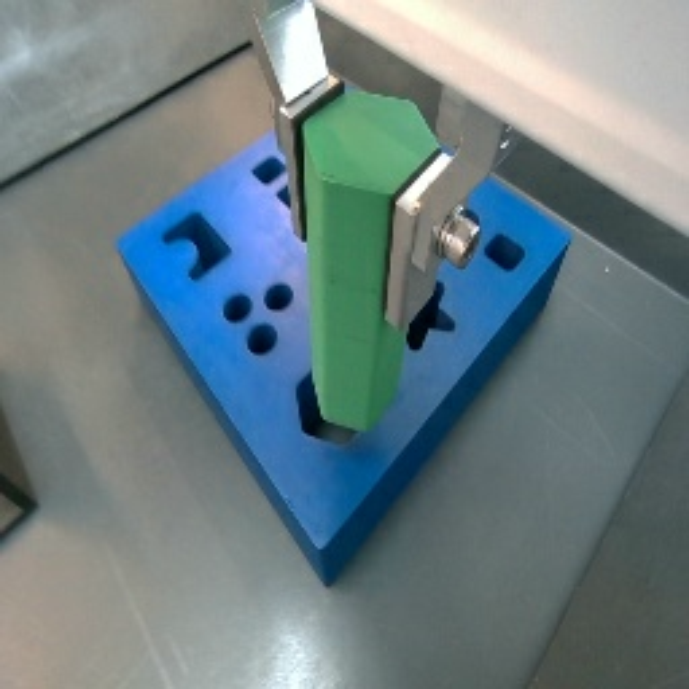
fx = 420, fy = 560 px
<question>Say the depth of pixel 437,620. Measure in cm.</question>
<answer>Close to 22.8cm.</answer>
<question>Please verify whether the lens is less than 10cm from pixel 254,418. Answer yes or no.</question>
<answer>no</answer>
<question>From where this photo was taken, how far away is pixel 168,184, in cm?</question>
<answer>42.3cm, roughly.</answer>
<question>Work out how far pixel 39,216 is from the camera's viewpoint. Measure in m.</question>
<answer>About 0.409m.</answer>
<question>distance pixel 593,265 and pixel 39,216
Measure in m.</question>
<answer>Somewhere around 0.511m.</answer>
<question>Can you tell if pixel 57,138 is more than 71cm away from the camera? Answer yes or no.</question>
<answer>no</answer>
